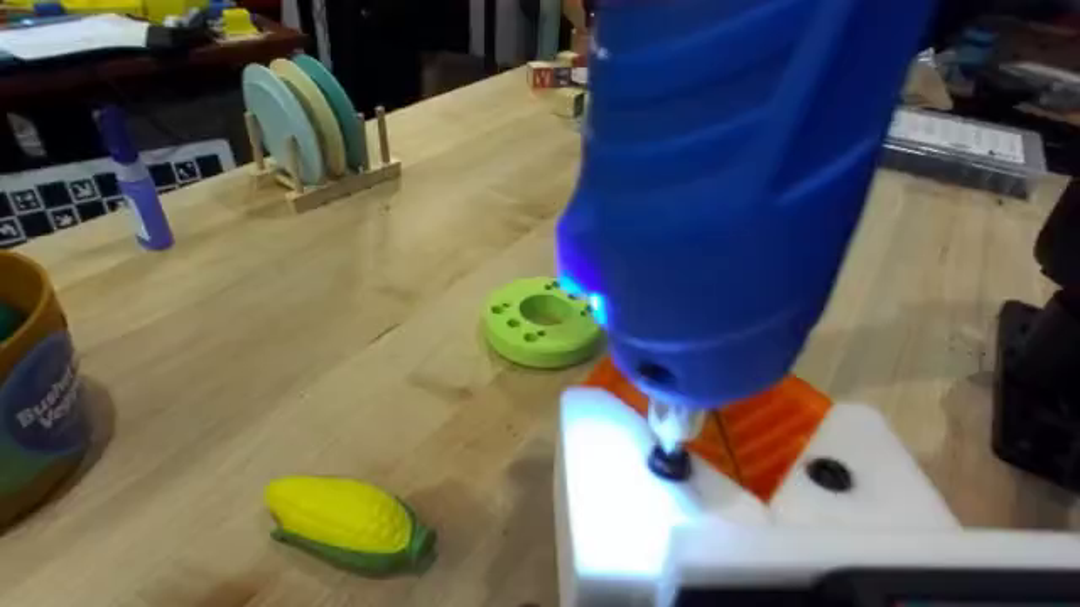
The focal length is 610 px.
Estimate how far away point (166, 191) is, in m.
1.43
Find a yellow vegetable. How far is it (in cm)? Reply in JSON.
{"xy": [346, 516], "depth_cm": 29.5}
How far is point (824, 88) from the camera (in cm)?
9.6
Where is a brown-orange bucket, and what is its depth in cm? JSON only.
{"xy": [31, 413], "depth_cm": 29.2}
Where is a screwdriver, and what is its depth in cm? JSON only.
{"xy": [741, 186], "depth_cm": 10.2}
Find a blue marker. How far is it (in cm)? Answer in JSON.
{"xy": [137, 182], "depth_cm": 49.5}
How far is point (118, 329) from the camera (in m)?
0.44
